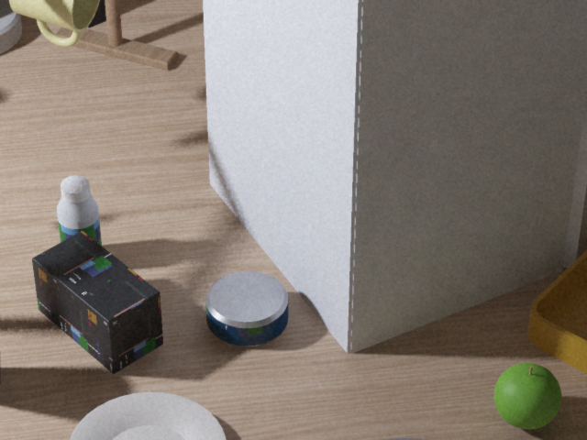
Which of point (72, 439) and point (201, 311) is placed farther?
point (201, 311)

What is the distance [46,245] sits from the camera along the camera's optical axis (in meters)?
1.885

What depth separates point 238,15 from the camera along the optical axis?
173.3 cm

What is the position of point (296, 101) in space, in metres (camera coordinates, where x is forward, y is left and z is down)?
(1.669, -0.003, -0.115)

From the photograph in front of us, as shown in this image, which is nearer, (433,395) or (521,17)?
(521,17)

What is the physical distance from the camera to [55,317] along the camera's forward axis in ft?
5.840

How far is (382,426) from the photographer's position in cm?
168.1

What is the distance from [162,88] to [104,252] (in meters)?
0.396

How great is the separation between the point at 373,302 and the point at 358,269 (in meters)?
0.057

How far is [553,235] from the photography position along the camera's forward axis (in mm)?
1809

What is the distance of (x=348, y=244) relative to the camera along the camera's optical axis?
5.464ft

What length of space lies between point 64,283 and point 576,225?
1.762 ft

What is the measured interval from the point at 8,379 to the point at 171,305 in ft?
0.627

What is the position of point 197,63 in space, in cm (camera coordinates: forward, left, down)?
(214.7, 11.9, -19.5)

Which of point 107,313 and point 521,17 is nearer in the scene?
point 521,17

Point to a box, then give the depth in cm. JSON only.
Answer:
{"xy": [98, 302], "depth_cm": 170.7}

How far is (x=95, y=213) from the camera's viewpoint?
5.945ft

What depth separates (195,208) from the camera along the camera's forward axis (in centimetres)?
193.3

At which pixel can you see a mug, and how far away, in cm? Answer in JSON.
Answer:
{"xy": [60, 16], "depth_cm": 187.1}
